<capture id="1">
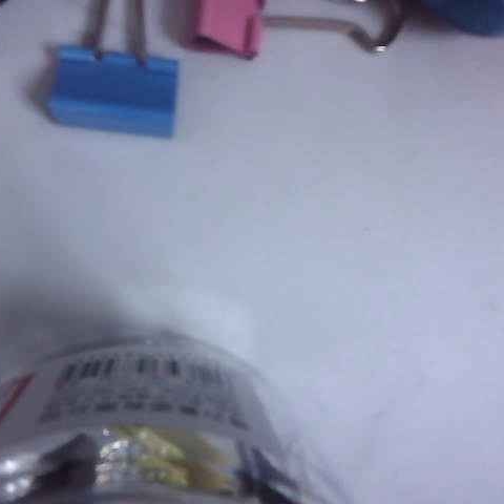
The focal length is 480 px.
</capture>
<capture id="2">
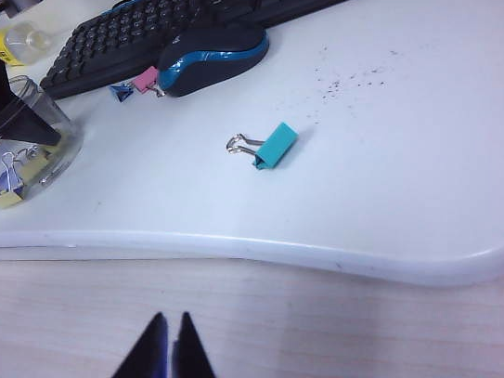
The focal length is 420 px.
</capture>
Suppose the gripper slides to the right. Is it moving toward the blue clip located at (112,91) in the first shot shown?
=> nope
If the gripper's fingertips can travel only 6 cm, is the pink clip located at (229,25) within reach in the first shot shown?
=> nope
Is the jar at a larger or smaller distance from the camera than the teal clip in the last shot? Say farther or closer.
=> farther
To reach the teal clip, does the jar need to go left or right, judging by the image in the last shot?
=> right
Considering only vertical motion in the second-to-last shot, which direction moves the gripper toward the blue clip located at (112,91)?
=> up
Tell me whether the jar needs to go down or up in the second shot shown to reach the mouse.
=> up
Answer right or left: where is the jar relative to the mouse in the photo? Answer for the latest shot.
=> left
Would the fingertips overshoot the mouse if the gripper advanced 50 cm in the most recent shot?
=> yep
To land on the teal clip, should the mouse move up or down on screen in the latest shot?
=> down
